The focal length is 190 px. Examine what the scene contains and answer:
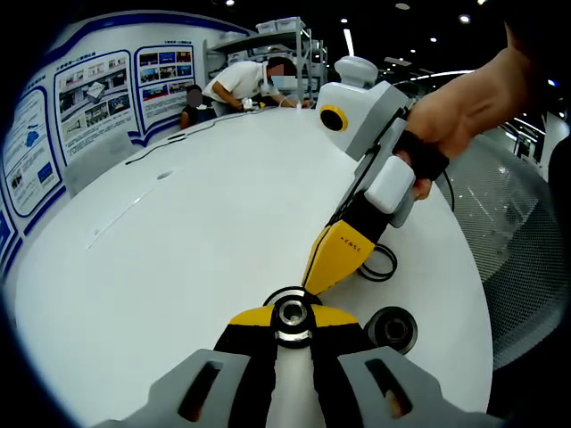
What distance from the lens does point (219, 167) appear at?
0.378 m

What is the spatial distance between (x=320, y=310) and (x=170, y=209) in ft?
0.900

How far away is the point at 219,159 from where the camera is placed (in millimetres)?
418

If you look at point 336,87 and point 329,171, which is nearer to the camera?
point 336,87

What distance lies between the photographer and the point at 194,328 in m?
0.123

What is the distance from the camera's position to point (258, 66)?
3.714ft

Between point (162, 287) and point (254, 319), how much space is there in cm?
13.1

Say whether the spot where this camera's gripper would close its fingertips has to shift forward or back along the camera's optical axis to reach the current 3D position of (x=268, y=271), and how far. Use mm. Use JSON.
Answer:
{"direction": "forward", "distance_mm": 56}

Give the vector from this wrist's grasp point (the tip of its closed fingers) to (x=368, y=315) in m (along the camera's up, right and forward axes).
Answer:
(-0.021, 0.062, 0.016)

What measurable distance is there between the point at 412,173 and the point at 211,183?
31.3cm

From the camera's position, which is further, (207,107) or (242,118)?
(207,107)

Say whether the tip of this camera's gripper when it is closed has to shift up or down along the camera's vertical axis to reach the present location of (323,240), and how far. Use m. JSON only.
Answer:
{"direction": "up", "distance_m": 0.046}

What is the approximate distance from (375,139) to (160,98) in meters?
2.514

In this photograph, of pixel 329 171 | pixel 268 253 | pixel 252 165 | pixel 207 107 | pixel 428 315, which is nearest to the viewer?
pixel 428 315

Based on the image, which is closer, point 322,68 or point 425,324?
point 425,324

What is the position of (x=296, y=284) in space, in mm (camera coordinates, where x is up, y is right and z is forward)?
(-58, 6, 160)

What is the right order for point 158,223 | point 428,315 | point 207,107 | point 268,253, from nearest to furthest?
point 428,315
point 268,253
point 158,223
point 207,107

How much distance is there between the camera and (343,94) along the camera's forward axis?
0.119 m

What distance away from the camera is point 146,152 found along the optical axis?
2.008 ft

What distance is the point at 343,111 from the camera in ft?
0.419

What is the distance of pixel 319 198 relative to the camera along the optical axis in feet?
0.870

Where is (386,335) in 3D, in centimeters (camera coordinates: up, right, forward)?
(-7.9, 6.6, 9.8)

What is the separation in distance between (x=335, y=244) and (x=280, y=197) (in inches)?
6.87

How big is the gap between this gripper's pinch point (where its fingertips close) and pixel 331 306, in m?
0.043

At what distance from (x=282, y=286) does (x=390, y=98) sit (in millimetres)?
178

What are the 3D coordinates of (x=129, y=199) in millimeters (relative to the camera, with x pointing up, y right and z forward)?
(43, -348, 303)

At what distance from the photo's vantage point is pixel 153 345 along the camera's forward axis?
10.3 centimetres
